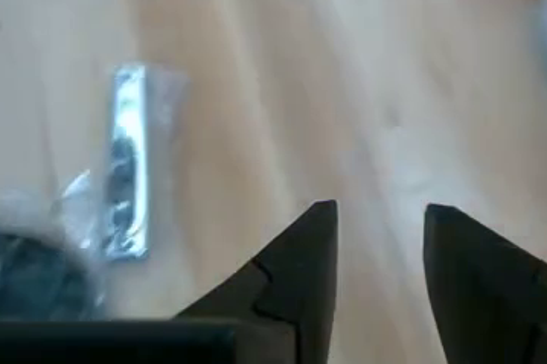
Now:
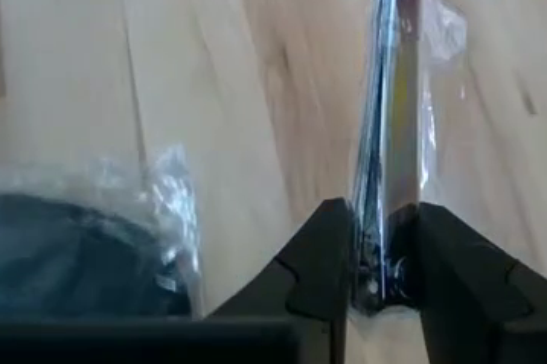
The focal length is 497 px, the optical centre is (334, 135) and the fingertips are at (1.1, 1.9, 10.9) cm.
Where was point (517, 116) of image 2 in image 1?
[381, 128]
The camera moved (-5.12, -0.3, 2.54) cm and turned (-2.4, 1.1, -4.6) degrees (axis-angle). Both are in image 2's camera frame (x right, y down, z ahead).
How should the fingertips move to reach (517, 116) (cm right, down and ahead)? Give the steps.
Match in image 1: (381, 128)
Lens distortion: small
With the camera's turn undone = (381, 128) rotated by (2.4, -1.1, 4.6) degrees = (373, 111)
Shift in x = 373 − 517 = -144 px
Pixels from centre = 373 − 334 = 39 px
Depth = (focal length × move right − pixels from centre × move ahead) ÷ shift = (497 × (-5.12) − 39 × 2.54) ÷ (-144) = (-2544.64 − 99.06) ÷ (-144) = -2643.7 ÷ (-144) = 18.4 cm
Right of the camera = (x − centre x) × depth ÷ focal length = (517 − 334) × 18.4 ÷ 497 = 6.8 cm
Down from the camera = (y − centre y) × depth ÷ focal length = (116 − 135) × 18.4 ÷ 497 = -0.7 cm
From the fingertips = (right, down, depth) − fingertips = (6.8, -0.7, 18.4) − (1.1, 1.9, 10.9) = (5.7, -2.6, 7.5) cm
Between the fingers? no
